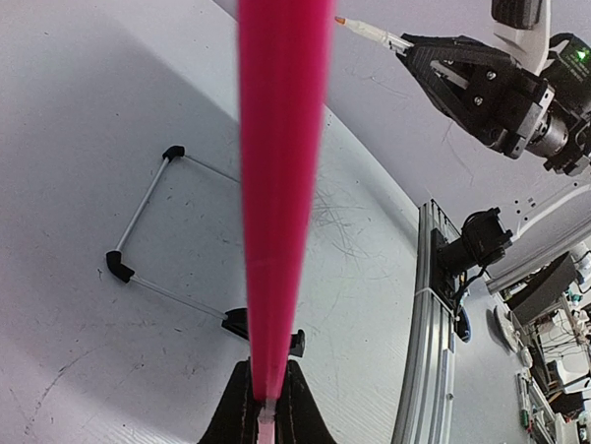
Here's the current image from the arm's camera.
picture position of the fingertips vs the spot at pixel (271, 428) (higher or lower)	higher
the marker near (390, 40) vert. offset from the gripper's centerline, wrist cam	up 9.9 centimeters
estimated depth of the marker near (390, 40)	18.6 centimeters
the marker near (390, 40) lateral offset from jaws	right 7.6 centimeters
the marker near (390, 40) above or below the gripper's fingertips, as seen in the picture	above
